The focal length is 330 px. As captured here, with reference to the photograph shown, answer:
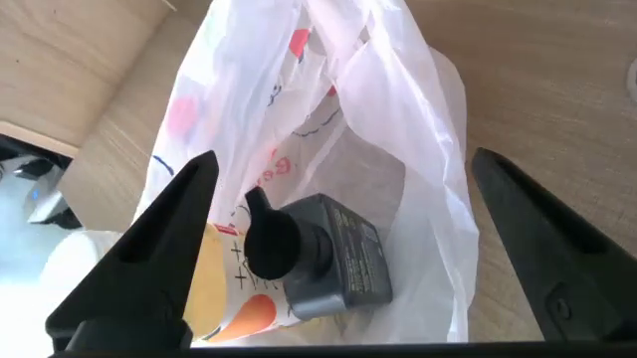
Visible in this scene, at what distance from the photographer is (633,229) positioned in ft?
0.518

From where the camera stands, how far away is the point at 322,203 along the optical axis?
173 mm

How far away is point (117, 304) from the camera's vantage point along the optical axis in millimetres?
68

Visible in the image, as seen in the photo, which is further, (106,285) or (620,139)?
(620,139)

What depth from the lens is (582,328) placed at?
69 millimetres

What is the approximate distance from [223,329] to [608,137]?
0.223 m

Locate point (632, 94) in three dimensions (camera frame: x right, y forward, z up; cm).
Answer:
(17.4, 17.7, 4.6)

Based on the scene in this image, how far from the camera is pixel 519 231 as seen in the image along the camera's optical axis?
0.091 meters

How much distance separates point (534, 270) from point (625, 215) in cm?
12.4

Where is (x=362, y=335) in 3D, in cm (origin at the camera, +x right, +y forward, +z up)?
(2.9, 20.4, -10.0)

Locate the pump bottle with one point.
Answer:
(333, 261)

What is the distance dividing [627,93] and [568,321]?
0.175 m

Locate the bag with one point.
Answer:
[399,99]

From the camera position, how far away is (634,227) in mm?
158

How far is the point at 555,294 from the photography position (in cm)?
7.7

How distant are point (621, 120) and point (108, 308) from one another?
24.3 cm

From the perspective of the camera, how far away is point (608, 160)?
171 mm
